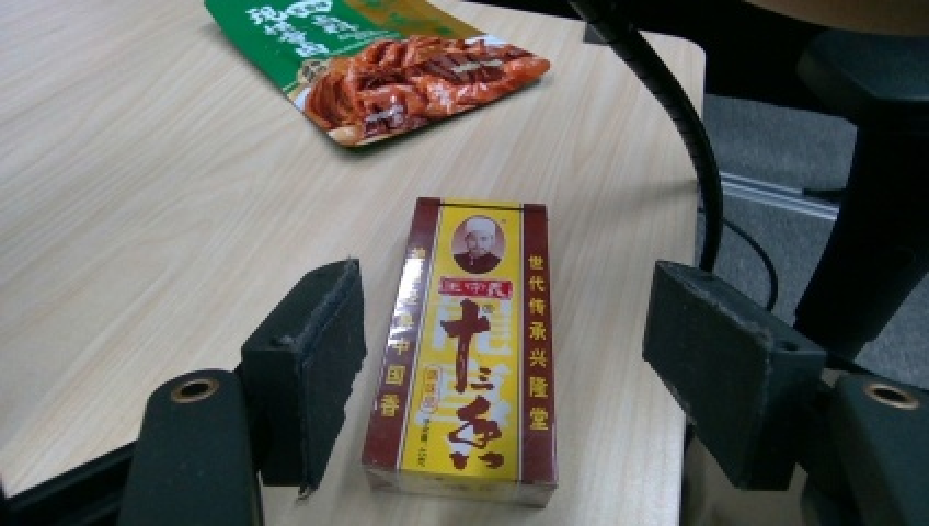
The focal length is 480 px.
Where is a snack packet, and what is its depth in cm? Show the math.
Position in the image: (384, 60)
Endpoints: (264, 73), (542, 73)
Size in pixels = 542 - 264 = 278 px
Actual size ≈ 19.0 cm
Depth = focal length × actual size / size in pixels = 480 × 19.0 / 278 = 32.8 cm
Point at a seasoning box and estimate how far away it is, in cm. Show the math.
Position in the image: (472, 347)
Endpoints: (388, 338), (549, 357)
Size in pixels = √((549 - 388)² + (357 - 338)²) = 162 px
Actual size ≈ 5.6 cm
Depth = focal length × actual size / size in pixels = 480 × 5.6 / 162 = 16.6 cm
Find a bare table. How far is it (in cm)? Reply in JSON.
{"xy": [132, 207], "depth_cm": 24.3}
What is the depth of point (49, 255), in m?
0.22
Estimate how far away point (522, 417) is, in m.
0.15
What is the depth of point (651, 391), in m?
0.18
